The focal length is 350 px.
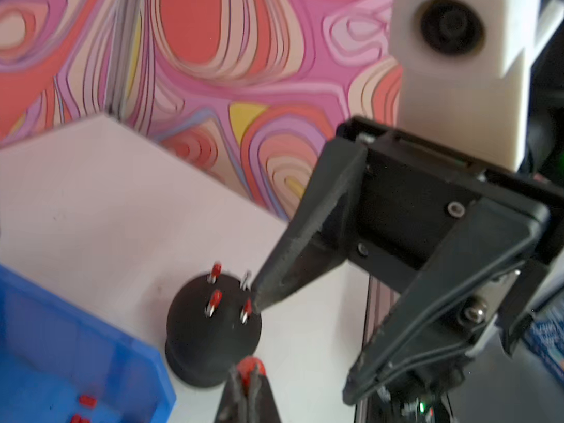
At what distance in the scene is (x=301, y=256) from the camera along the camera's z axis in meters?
0.160

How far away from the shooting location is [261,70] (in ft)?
2.334

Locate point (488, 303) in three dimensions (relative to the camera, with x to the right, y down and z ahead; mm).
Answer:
(81, 34, 150)

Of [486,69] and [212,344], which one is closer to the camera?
[486,69]

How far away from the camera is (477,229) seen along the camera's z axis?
5.10 inches

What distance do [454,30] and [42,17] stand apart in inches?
27.87

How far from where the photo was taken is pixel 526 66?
0.389 feet

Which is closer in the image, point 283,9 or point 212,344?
point 212,344

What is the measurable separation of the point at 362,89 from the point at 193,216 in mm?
396

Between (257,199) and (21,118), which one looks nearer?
(21,118)

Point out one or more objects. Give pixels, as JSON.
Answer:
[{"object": "bare silvery stud", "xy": [246, 279]}]

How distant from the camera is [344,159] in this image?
15.9cm

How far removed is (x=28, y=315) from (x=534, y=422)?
2.533 ft

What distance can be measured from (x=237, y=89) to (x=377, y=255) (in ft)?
2.094

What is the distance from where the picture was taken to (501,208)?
133 millimetres

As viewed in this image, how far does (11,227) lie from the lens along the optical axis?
464 mm

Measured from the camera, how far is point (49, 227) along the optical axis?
492mm

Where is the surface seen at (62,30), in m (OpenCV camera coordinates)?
(-0.423, -0.327, 0.609)
